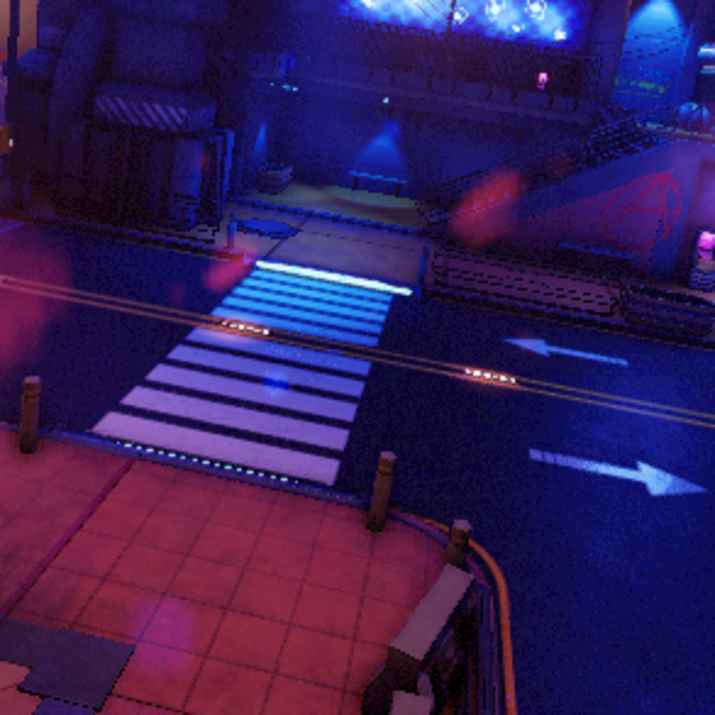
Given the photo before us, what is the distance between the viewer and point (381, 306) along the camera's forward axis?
19.8m

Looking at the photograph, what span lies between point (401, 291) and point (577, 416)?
6894 mm

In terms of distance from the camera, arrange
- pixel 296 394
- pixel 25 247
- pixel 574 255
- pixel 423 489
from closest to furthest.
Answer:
pixel 423 489 → pixel 296 394 → pixel 25 247 → pixel 574 255

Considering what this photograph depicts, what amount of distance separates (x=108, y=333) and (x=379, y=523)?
25.5 feet

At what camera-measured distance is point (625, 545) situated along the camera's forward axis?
1167cm

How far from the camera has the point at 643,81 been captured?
137ft

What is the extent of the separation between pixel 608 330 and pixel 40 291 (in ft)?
46.5

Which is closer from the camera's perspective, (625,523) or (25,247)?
(625,523)

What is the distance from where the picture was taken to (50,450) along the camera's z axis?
1114 cm

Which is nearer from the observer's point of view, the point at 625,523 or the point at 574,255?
the point at 625,523

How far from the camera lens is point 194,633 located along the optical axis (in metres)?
8.52

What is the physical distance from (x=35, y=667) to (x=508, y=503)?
22.7 feet

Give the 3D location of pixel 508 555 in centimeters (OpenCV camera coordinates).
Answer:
(201, 254, 1100)

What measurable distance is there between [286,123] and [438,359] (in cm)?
1899

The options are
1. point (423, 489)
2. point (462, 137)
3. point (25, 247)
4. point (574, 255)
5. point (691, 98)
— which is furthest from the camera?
point (691, 98)

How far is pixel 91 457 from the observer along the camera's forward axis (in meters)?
11.1

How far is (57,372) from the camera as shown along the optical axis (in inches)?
541

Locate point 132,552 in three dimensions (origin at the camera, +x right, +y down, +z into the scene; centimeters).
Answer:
(-262, 219, 948)

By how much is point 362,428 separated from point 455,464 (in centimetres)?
170

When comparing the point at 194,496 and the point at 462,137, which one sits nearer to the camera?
the point at 194,496

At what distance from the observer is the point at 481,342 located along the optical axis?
18485 mm

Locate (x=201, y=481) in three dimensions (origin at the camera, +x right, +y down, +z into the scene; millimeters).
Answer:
(-2147, 1619, 11033)

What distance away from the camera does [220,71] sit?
26.7 m
